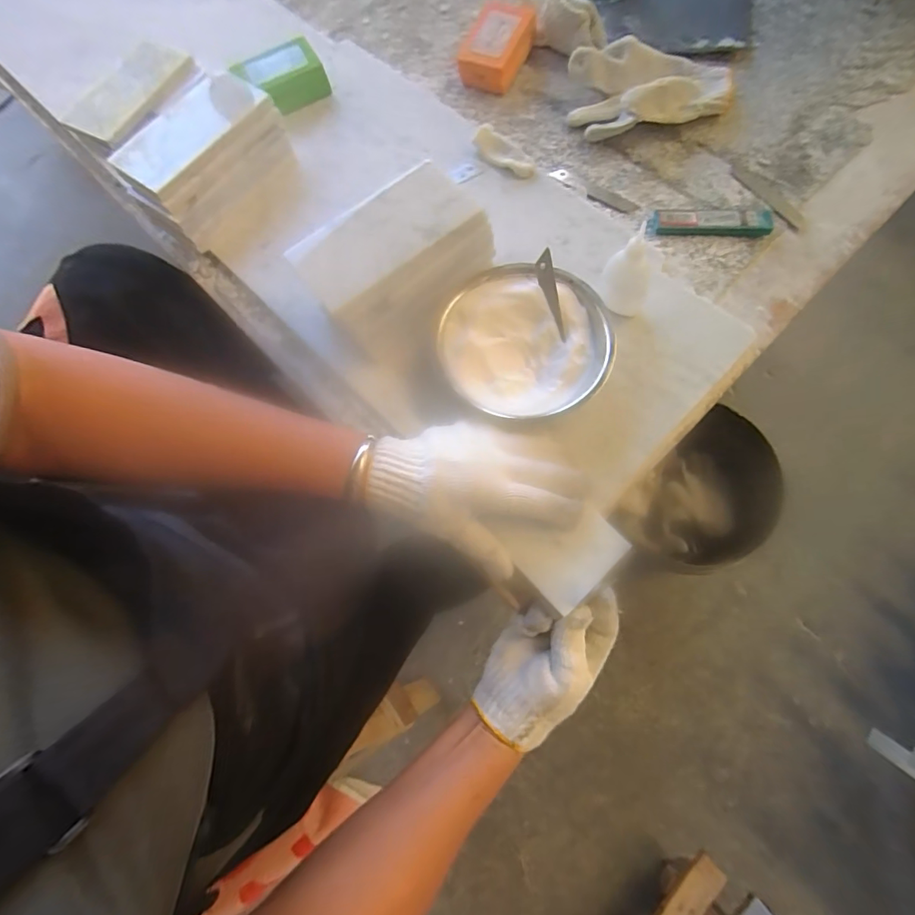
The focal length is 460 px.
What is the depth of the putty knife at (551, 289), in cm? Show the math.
Edges: (543, 251), (562, 342)
True size across the view: about 8.2 cm
Apparent size = sqrt((562 - 543)^2 + (342 - 251)^2) = 93 px
Distance = focal length * true size / apparent size = 460 * 8.2 / 93 = 40.6 cm
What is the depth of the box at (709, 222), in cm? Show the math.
Edges: (645, 226), (774, 222)
True size across the view: about 13.1 cm
Apparent size = sqrt((774 - 645)^2 + (226 - 222)^2) = 129 px
Distance = focal length * true size / apparent size = 460 * 13.1 / 129 = 46.7 cm
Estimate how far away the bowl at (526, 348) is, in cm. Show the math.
Edges: (434, 343), (615, 343)
True size across the view: about 16.0 cm
Apparent size = 615 - 434 = 181 px
Distance = focal length * true size / apparent size = 460 * 16.0 / 181 = 40.7 cm
